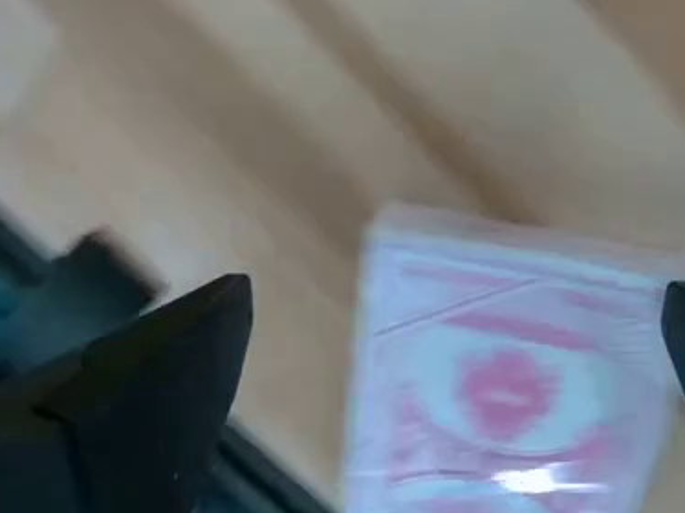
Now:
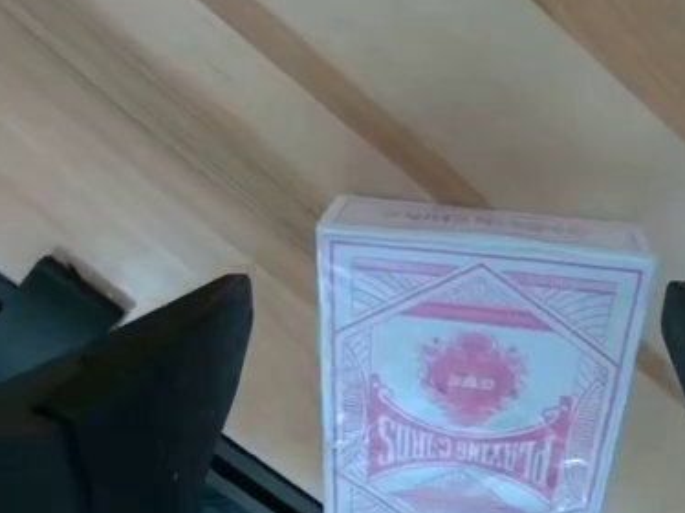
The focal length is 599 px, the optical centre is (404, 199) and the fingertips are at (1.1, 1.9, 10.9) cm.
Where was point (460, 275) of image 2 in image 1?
[506, 289]
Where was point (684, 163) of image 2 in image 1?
out of view
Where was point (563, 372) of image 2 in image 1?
[598, 394]
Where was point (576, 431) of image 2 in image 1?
[607, 455]
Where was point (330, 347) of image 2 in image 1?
[366, 350]
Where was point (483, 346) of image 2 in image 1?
[521, 361]
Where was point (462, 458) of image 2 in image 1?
[488, 473]
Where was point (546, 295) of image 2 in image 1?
[593, 316]
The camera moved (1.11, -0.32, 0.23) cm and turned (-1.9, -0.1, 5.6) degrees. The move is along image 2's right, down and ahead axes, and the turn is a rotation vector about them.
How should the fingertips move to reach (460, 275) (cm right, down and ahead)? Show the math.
Same point in image 1: (506, 289)
Lens distortion: small
With the camera's turn undone = (506, 289) rotated by (1.9, 0.1, -5.6) degrees = (514, 258)
Shift in x = 514 - 460 = 54 px
Pixels from centre = 514 - 404 = 110 px
Depth = (focal length * move right - pixels from centre * move ahead) / shift = (599 * 1.11 - 110 * 0.23) / 54 = (664.89 - 25.3) / 54 = 639.59 / 54 = 11.8 cm
Right of the camera = (x - centre x) * depth / focal length = (460 - 404) * 11.8 / 599 = 1.1 cm
Down from the camera = (y - centre y) * depth / focal length = (275 - 199) * 11.8 / 599 = 1.5 cm
Offset = (right, down, depth) - fingertips = (1.1, 1.5, 11.8) - (1.1, 1.9, 10.9) = (0.0, -0.4, 0.9) cm
Between the fingers? maybe
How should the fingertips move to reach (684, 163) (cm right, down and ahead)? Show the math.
Same point in image 1: out of view, so can't triangulate
Depth: about 11.9 cm
Right of the camera = (x - centre x) * depth / focal length = (684 - 404) * 11.9 / 599 = 5.6 cm
Down from the camera = (y - centre y) * depth / focal length = (163 - 199) * 11.9 / 599 = -0.7 cm
Offset = (right, down, depth) - fingertips = (5.6, -0.7, 11.9) - (1.1, 1.9, 10.9) = (4.5, -2.6, 1.0) cm
Between the fingers? no
